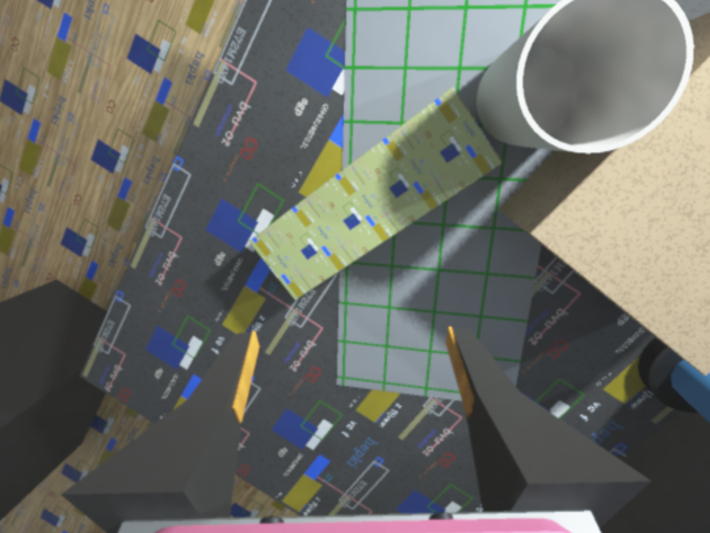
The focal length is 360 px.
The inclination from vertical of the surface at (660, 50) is 0°.
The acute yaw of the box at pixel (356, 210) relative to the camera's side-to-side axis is 36°.
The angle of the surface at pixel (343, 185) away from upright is 90°.
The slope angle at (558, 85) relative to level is 0°.
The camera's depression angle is 68°.
